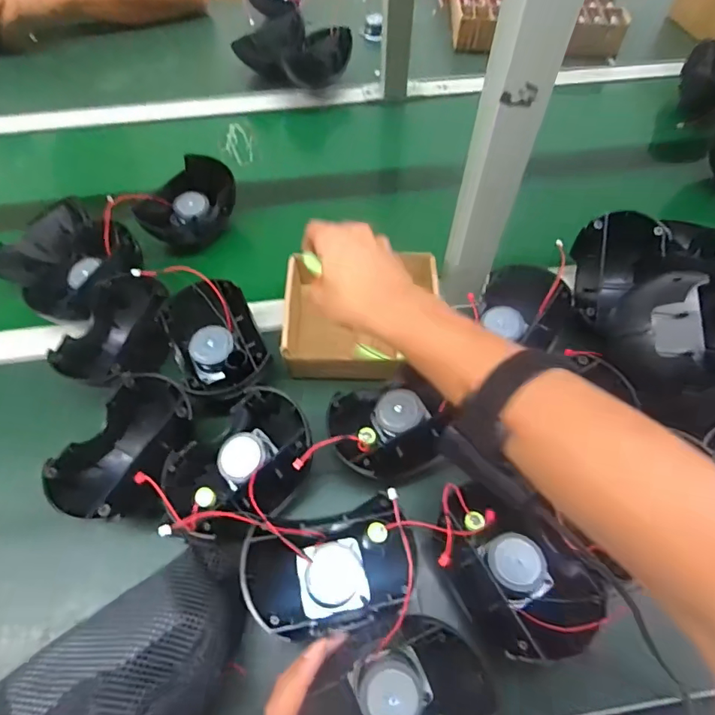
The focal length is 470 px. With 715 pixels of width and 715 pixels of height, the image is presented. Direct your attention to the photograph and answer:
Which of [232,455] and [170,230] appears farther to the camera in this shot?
[170,230]

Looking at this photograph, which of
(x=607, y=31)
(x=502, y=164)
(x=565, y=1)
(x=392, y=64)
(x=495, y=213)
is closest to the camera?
(x=565, y=1)

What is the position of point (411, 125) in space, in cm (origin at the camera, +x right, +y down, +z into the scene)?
(9.7, -42.1, 84.7)

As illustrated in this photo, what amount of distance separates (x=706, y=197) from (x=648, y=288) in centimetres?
39.0

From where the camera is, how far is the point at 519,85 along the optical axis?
0.346m

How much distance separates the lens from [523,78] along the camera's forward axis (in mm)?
343

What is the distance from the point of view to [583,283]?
54.5 cm

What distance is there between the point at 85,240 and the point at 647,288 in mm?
618

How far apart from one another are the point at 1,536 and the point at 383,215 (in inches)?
31.51

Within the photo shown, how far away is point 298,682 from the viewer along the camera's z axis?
11.85 inches

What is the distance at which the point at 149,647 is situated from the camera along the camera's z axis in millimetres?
330

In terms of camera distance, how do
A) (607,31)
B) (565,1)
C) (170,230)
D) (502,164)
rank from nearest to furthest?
(565,1) → (502,164) → (170,230) → (607,31)

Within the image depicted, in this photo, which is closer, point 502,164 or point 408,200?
point 502,164

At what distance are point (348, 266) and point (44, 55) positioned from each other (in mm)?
968

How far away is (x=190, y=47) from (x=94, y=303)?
727 mm

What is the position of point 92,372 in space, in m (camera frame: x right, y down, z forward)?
(-0.284, 0.017, 0.501)

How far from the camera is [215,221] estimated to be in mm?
605

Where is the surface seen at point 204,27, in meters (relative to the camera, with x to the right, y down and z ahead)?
(-0.313, -0.676, 0.958)

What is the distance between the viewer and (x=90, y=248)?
56.7 centimetres

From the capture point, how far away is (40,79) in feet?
3.012

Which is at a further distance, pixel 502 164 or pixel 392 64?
pixel 392 64

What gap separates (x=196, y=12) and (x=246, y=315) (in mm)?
812

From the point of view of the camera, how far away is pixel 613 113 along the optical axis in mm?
1034
